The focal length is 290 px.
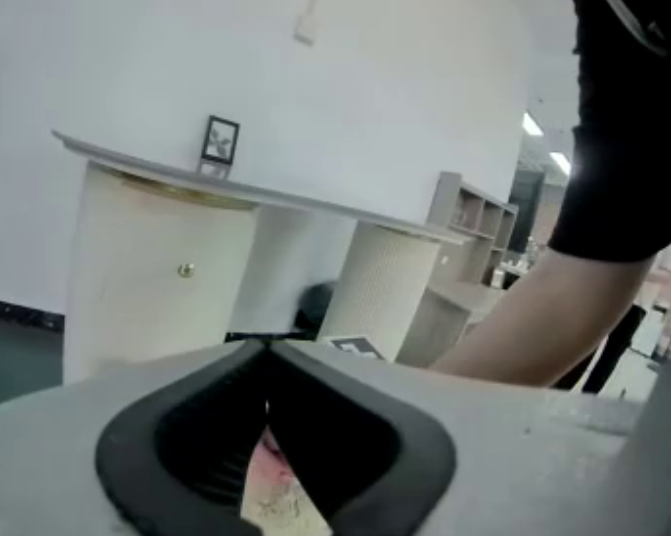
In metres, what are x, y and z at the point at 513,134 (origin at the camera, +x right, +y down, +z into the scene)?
(1.404, -0.936, 2.027)

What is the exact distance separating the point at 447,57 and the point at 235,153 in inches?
51.41

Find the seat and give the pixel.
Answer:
(284, 513)

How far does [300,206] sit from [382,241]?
0.443m

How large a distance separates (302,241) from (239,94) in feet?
2.080

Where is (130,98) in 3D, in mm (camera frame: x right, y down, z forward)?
(-620, -506, 658)

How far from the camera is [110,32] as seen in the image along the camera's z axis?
53.1 centimetres

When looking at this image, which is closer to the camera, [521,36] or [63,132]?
[63,132]

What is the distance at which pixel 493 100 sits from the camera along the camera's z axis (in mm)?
1746

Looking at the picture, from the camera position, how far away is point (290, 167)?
42.26 inches

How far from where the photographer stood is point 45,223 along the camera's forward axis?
651mm

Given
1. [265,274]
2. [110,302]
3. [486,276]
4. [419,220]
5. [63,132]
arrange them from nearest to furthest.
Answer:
1. [110,302]
2. [63,132]
3. [265,274]
4. [419,220]
5. [486,276]

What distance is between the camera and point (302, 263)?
4.163ft

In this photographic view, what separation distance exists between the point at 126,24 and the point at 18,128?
479 mm

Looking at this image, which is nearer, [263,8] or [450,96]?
[263,8]

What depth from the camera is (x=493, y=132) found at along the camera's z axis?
6.047ft

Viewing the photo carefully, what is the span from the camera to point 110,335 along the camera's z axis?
45.9 centimetres

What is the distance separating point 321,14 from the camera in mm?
894
